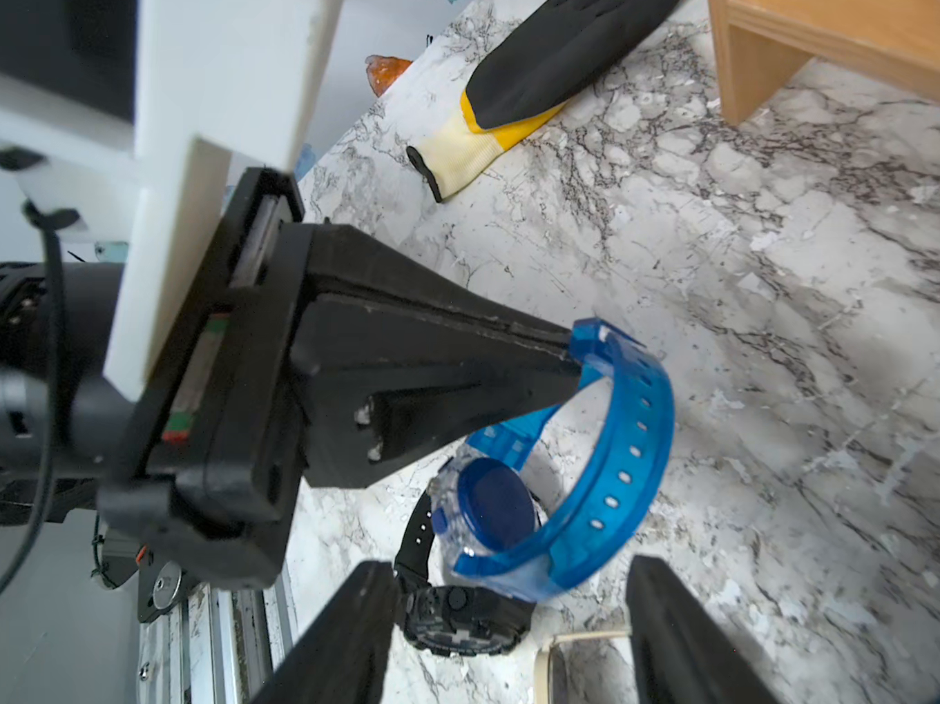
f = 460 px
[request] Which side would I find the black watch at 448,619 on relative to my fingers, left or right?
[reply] That's left.
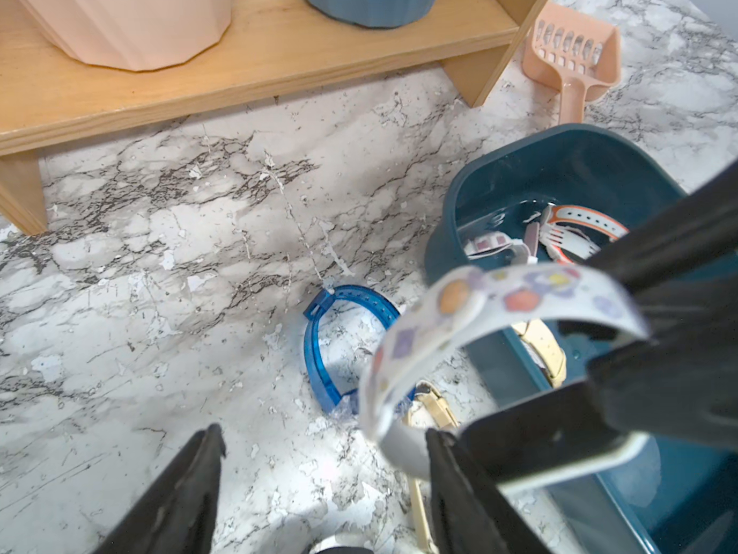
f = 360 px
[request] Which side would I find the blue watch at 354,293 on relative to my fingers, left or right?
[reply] That's right.
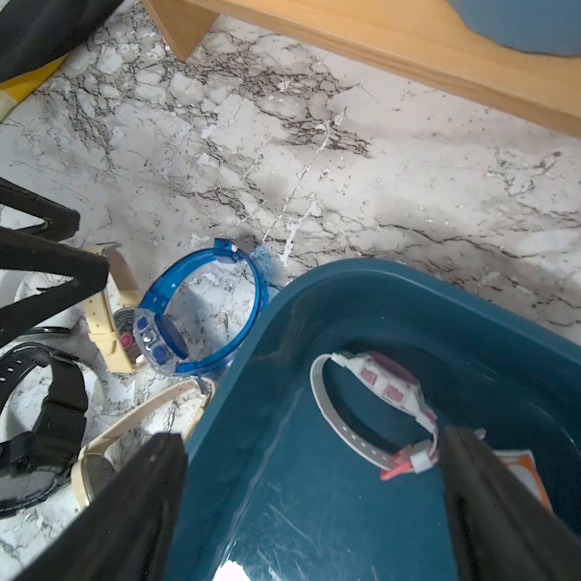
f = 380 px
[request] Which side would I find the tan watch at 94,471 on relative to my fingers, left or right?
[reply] That's left.
